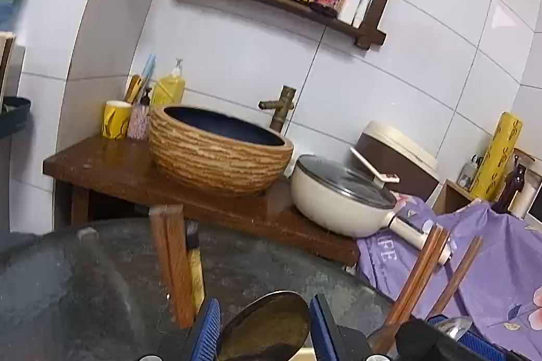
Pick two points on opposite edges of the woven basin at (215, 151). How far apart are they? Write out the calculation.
Real size: about 33.9 cm
Opposite edges: (149, 134), (283, 170)
Apparent size = sqrt((283 - 149)^2 + (170 - 134)^2) = 139 px
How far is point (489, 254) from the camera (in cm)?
80.1
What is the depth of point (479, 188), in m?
1.011
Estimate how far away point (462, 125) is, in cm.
108.0
